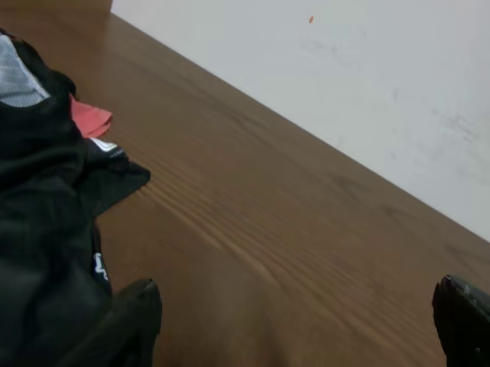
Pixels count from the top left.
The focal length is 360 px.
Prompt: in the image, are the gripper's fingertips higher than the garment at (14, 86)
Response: No.

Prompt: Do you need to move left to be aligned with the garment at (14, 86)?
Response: Yes.

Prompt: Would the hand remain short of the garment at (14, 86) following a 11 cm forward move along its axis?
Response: Yes.

